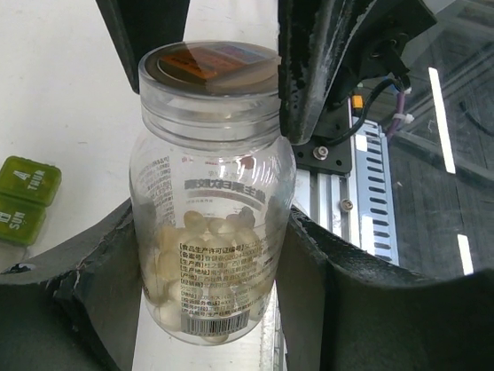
Could you tell me whether the bottle would fit into a gap 3 centimeters wide?
nope
Give me the depth of the bottle. Measure in cm.
8.3 centimeters
What's the span of the bottle along its longest direction? Measure in cm.
9.6 centimeters
